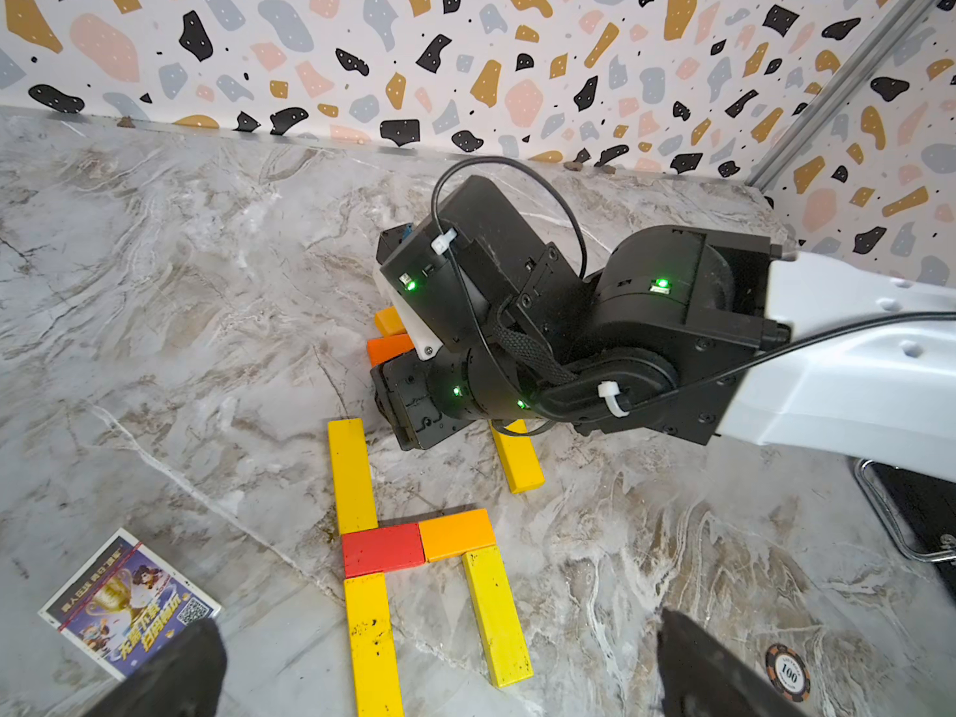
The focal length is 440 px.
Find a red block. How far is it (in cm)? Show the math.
Position in the image: (378, 550)
Edges: (343, 556), (421, 543)
Apparent span = sqrt((421 - 343)^2 + (556 - 543)^2) = 79 px
Real span ≈ 5.9 cm
Depth = focal length * real span / apparent span = 440 * 5.9 / 79 = 32.9 cm
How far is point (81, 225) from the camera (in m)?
0.42
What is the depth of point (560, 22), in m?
0.53
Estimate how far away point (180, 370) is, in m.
0.38
